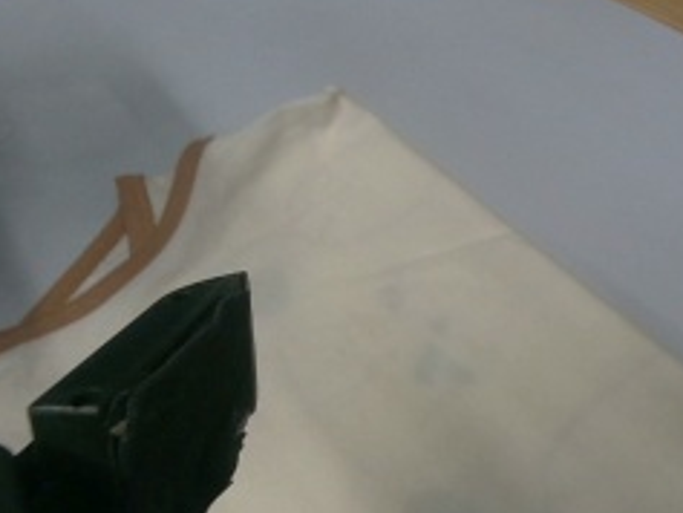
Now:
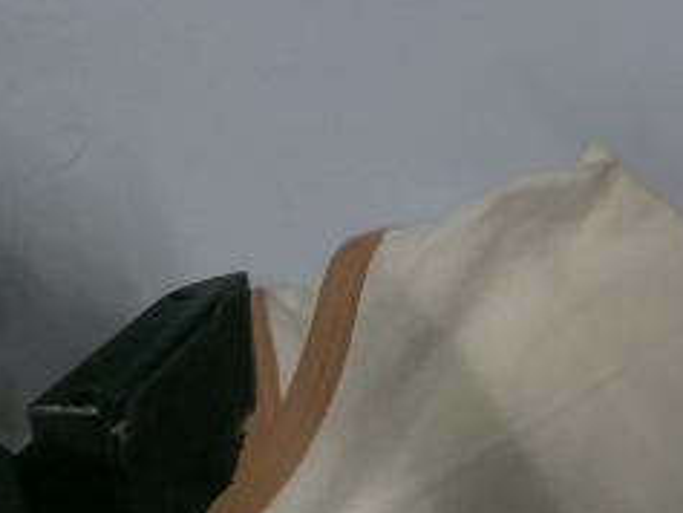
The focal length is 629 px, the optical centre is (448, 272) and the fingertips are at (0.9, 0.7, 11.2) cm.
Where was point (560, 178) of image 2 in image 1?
[310, 101]
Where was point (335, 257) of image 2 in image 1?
[183, 155]
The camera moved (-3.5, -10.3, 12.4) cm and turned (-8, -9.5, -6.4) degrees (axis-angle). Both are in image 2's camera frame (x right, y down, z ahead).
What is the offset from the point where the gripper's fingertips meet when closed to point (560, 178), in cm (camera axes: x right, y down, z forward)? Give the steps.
In image 1: (310, 101)
Lens distortion: small
Corrected for the turn = (310, 101) rotated by (8, 9.5, 6.4) degrees = (438, -2)
Shift in y = -2 - 178 = -180 px
Pixels from centre = -2 - 272 = -274 px
Depth = (focal length * move down - pixels from centre * move ahead) / shift = (629 * (-10.3) - (-274) * 12.4) / (-180) = (-6478.7 - (-3397.6)) / (-180) = -3081.1 / (-180) = 17.1 cm
Right of the camera = (x - centre x) * depth / focal length = (560 - 448) * 17.1 / 629 = 3.0 cm
Down from the camera = (y - centre y) * depth / focal length = (178 - 272) * 17.1 / 629 = -2.6 cm
Offset = (right, down, depth) - fingertips = (3.0, -2.6, 17.1) - (0.9, 0.7, 11.2) = (2.1, -3.3, 5.9) cm
Is that point where the fingertips would close? no
